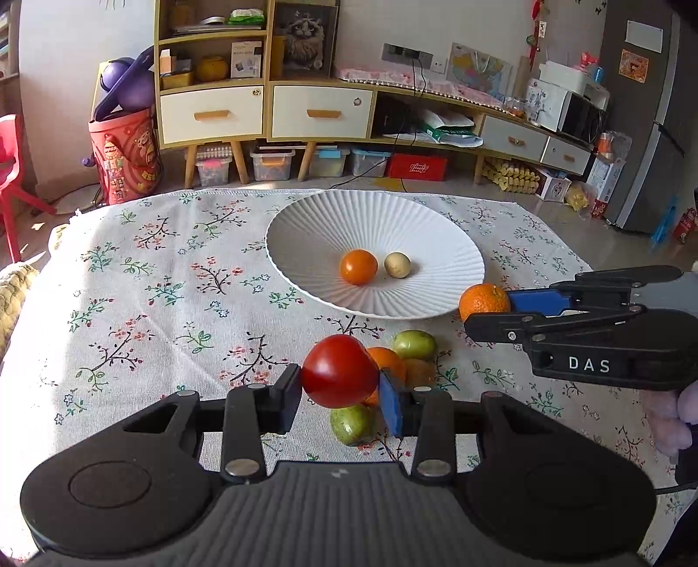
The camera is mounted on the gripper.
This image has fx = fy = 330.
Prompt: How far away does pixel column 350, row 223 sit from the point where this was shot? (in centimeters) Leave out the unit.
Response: 35.7

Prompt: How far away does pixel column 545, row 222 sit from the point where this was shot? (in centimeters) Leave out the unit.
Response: 133.3

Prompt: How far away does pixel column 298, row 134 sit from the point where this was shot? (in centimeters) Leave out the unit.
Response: 105.7

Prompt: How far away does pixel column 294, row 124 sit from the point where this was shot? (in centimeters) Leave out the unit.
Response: 102.7

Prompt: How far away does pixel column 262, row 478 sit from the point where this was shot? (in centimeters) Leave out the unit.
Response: 5.9

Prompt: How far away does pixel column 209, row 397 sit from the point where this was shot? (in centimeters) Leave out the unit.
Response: 20.6

